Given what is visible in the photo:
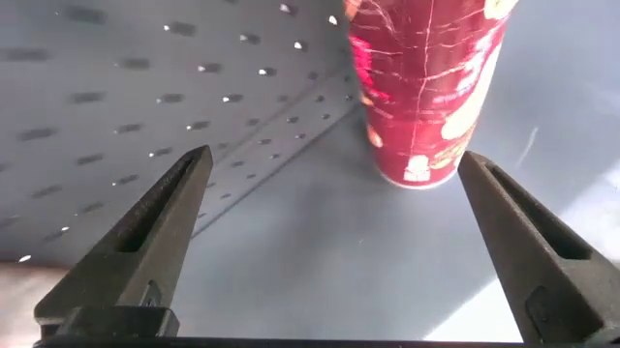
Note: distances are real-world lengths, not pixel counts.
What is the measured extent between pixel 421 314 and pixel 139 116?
19.5 cm

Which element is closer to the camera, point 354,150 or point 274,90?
point 274,90

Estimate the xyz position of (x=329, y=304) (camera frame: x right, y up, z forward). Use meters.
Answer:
(0.014, -0.083, 0.212)

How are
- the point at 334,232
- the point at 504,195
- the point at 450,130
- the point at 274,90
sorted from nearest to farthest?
1. the point at 504,195
2. the point at 450,130
3. the point at 274,90
4. the point at 334,232

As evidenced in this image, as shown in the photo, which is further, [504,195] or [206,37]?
[206,37]

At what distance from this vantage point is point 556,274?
0.240ft

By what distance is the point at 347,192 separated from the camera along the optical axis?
240mm

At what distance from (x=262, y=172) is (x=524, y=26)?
263 millimetres

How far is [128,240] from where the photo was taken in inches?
3.30

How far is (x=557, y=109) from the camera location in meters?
0.244

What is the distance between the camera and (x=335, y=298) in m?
0.213

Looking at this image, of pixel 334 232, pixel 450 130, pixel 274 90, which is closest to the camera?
pixel 450 130

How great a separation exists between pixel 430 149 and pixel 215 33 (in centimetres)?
12.2

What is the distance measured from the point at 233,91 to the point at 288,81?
0.035 metres

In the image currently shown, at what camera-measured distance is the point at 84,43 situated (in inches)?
4.77

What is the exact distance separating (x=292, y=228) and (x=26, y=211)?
151 millimetres

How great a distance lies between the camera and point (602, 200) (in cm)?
21.2

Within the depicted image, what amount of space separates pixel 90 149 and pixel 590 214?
0.969ft

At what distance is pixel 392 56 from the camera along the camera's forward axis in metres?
0.120

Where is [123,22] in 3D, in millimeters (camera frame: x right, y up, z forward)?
(-71, 60, 124)

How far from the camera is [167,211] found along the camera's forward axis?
0.091 m

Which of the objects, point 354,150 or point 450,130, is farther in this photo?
point 354,150

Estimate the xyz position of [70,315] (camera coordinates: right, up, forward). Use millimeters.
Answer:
(-47, -27, 63)
